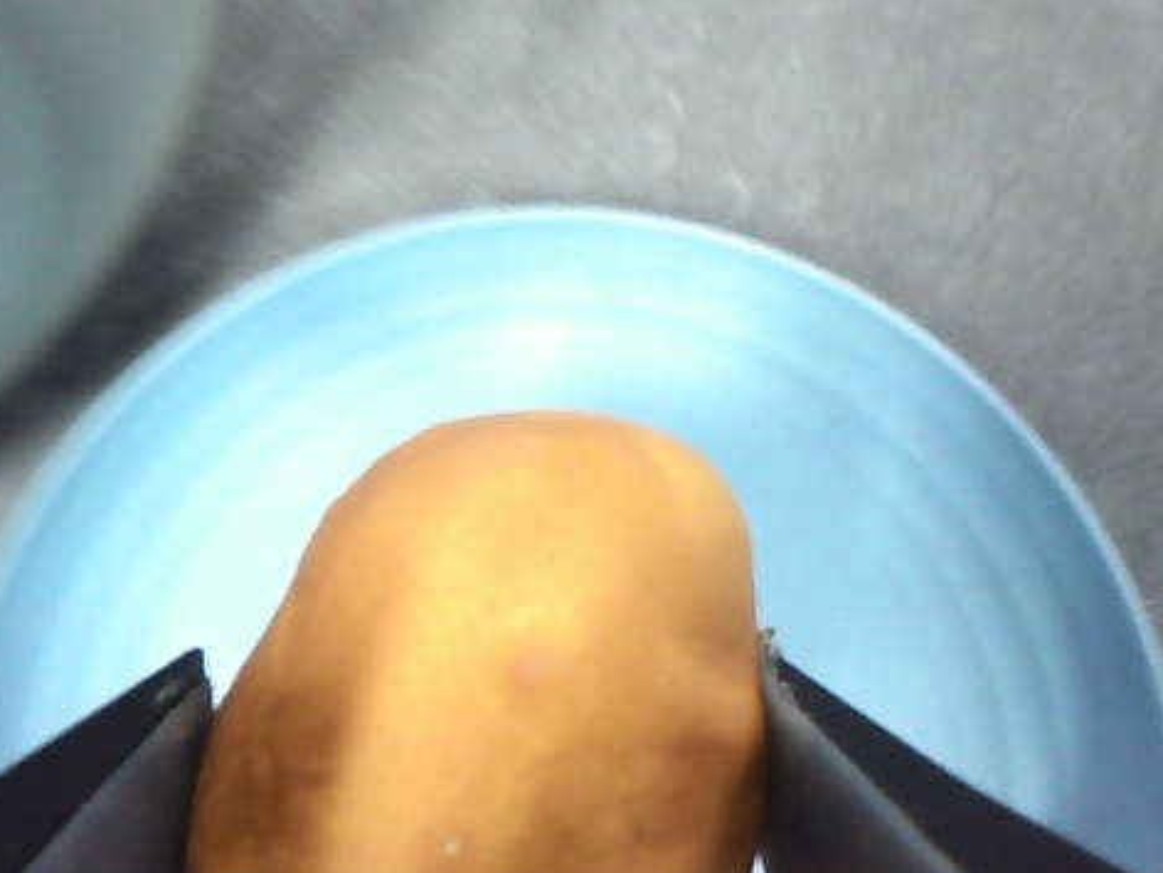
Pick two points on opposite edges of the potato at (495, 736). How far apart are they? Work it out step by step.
Real size ≈ 5.6 cm
Edges: (213, 736), (762, 736)
Size in pixels = 762 − 213 = 549 px
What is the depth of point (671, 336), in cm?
21.7
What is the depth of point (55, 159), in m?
0.189
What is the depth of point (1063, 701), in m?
0.193
